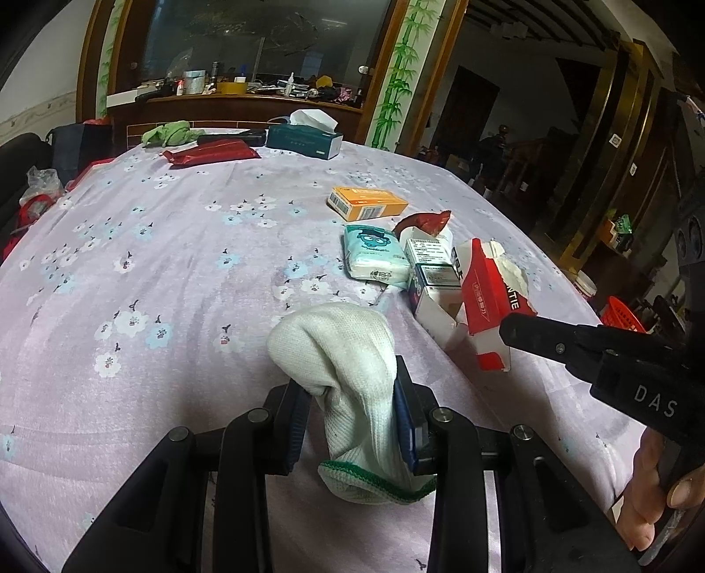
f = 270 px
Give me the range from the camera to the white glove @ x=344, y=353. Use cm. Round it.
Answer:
~9cm
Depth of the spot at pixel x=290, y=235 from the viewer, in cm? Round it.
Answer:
~27cm
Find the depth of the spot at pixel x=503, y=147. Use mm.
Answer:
~2460mm
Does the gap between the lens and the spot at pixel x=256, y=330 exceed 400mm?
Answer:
No
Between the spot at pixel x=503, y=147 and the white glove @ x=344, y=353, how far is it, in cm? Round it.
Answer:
~343cm
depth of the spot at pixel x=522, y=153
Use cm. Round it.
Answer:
~254cm
